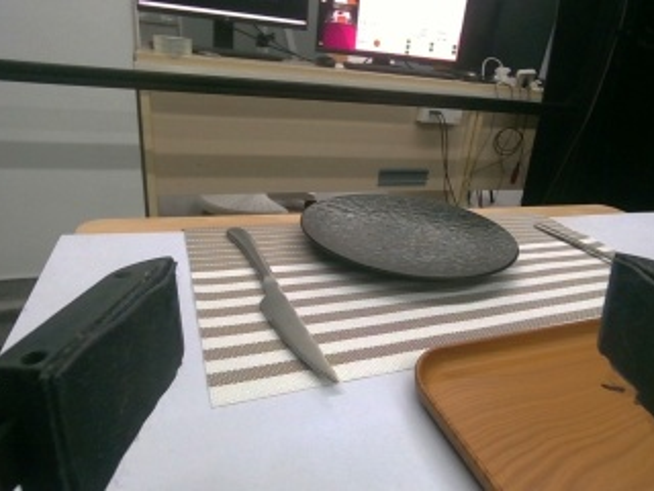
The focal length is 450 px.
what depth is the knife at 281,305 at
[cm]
roughly 31.4 cm
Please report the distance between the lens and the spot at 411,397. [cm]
roughly 24.3 cm
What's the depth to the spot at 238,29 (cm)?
roughly 177.7 cm
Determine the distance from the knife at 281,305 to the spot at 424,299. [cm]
roughly 11.2 cm
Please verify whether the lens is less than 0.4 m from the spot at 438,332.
yep
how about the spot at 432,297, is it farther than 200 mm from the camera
yep
